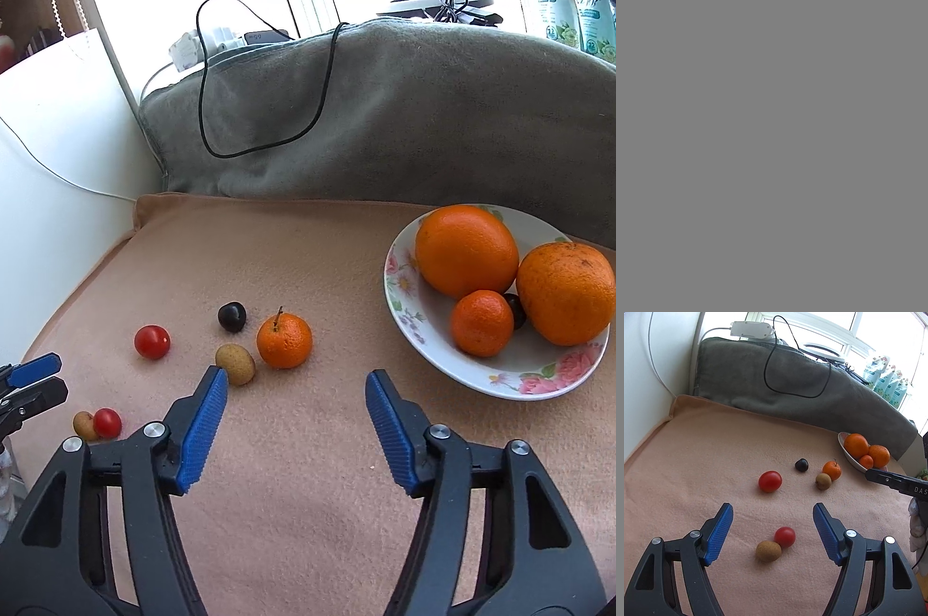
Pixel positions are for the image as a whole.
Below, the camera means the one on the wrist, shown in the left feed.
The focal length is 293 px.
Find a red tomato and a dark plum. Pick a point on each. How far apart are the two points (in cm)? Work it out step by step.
Red tomato: pixel (151, 341), depth ≈ 22.6 cm
Dark plum: pixel (231, 316), depth ≈ 22.7 cm
Gap across the image ≈ 7.5 cm
Depth gap = 22.7 - 22.6 = 0.1 cm
Straight-line distance = √(gap across the image² + depth gap²) = √(7.5² + 0.1²) = 7.5 cm
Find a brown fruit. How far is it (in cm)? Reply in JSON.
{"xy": [235, 363], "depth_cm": 18.6}
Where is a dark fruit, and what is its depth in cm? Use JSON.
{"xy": [516, 308], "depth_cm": 14.4}
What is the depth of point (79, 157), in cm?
31.4
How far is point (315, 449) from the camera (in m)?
0.152
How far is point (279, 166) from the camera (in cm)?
29.8
